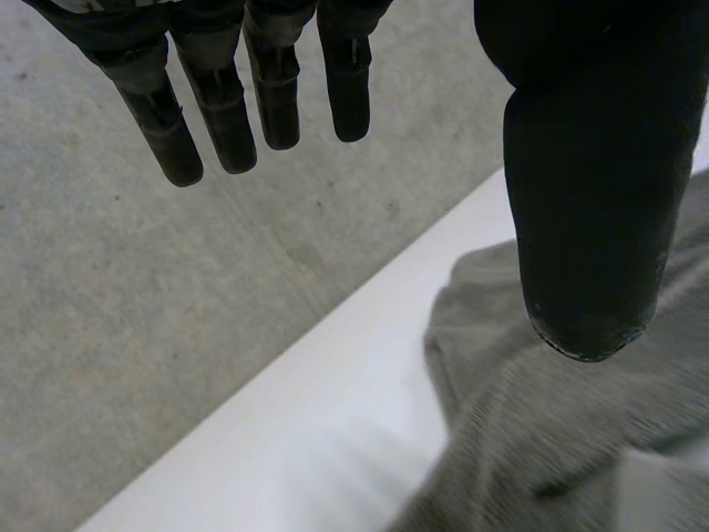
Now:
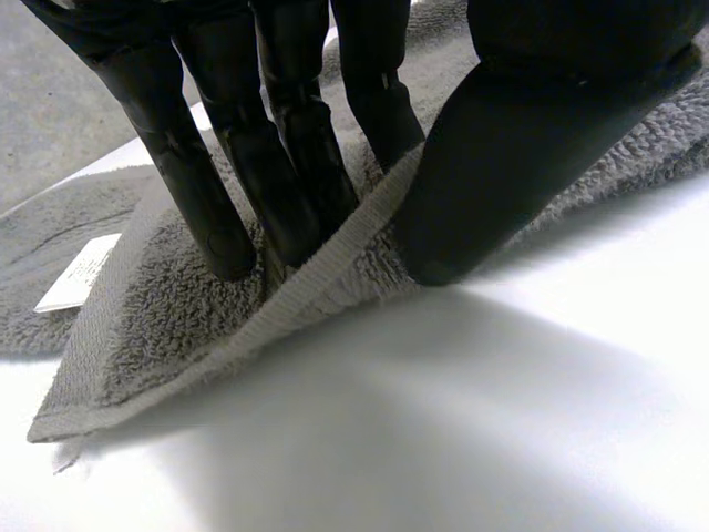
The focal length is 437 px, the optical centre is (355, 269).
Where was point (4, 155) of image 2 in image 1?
[223, 359]
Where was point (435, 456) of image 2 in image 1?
out of view
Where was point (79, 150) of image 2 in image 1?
[273, 344]
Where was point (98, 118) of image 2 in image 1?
[286, 316]
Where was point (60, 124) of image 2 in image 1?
[260, 327]
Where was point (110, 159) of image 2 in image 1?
[296, 351]
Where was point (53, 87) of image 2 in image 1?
[256, 299]
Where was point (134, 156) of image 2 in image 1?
[317, 354]
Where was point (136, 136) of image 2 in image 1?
[314, 324]
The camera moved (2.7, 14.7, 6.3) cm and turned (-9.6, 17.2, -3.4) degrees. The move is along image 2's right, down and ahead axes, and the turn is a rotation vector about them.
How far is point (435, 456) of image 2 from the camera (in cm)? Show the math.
In image 1: out of view, so can't triangulate
Depth ≈ 14.8 cm
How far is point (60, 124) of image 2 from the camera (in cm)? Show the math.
In image 1: (260, 327)
Lens distortion: small
Without the rotation = (260, 327) rotated by (9.6, -17.2, 3.4) degrees = (108, 245)
Parallax in y = 245 - 124 = 121 px
Pixels from centre = 245 - 269 = -24 px
Depth = (focal length · move down - pixels from centre · move ahead) / parallax = (437 · 14.7 - (-24) · 6.3) / 121 = (6423.9 - (-151.2)) / 121 = 6575.1 / 121 = 54.3 cm
